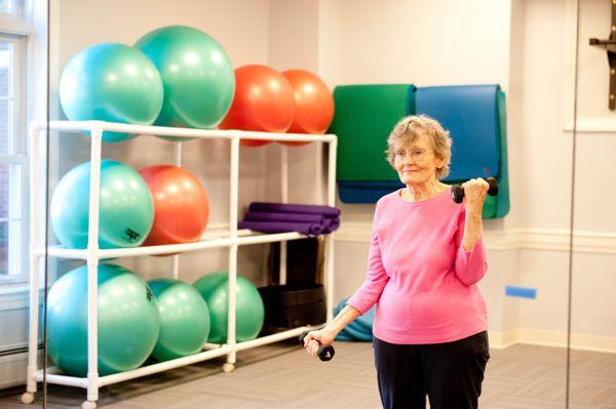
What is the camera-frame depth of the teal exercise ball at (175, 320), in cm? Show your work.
Opposite edges: (170, 278), (170, 360)
Actual span across the line of sight ≈ 35.6 cm
Span in the image = 360 - 278 = 82 px
Focal length ≈ 940 px
Distance from the camera = focal length × actual span / span in the image = 940 × 35.6 / 82 = 408.1 cm
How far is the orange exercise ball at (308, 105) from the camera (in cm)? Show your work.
Opposite edges: (307, 70), (307, 134)
Actual span across the line of sight ≈ 33.3 cm
Span in the image = 134 - 70 = 64 px
Distance from the camera = focal length × actual span / span in the image = 940 × 33.3 / 64 = 489.1 cm
